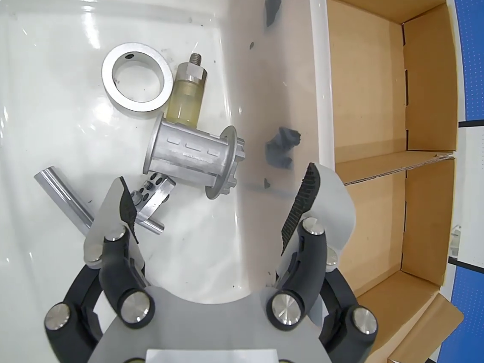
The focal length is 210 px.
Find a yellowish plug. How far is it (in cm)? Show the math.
Location: (186, 94)
Endpoints: (173, 85), (203, 93)
Size in the image = sqrt((203 - 173)^2 + (93 - 85)^2) = 31 px
Physical size ≈ 2.3 cm
Distance = focal length * physical size / size in the image = 210 * 2.3 / 31 = 15.6 cm
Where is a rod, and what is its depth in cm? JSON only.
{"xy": [62, 195], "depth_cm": 13.8}
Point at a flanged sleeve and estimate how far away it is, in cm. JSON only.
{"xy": [193, 155], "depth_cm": 14.0}
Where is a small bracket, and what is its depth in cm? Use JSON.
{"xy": [154, 195], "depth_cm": 14.7}
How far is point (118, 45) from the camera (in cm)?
15.1
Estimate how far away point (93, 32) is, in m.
0.145
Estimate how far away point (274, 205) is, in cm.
16.2
